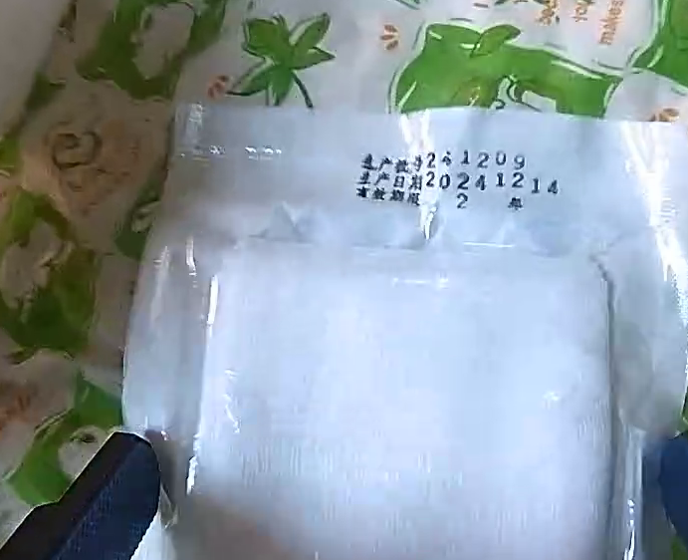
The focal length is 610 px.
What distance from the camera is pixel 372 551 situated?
0.302 ft

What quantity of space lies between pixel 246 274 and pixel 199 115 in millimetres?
36

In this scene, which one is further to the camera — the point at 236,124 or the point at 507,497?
the point at 236,124

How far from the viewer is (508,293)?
93 mm

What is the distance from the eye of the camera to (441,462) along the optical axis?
0.092m

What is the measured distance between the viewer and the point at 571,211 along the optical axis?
97 millimetres

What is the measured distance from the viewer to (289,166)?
0.110m

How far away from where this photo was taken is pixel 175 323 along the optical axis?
0.109 meters

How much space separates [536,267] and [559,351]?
0.014m

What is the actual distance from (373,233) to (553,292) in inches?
1.24

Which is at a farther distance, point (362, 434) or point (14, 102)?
point (14, 102)

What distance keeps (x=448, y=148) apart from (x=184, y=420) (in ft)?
0.213

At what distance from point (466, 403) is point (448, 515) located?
1.8cm

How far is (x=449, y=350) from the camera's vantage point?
94 mm

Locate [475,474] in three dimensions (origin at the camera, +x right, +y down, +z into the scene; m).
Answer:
(0.020, 0.030, 0.090)

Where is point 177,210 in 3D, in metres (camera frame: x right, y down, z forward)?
(-0.032, -0.013, 0.115)

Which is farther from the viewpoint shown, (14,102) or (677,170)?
(14,102)

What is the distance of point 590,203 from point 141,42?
0.310 ft

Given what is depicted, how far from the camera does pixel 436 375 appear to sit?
0.094m

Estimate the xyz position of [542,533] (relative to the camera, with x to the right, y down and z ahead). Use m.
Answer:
(0.030, 0.039, 0.086)

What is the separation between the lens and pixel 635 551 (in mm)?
91
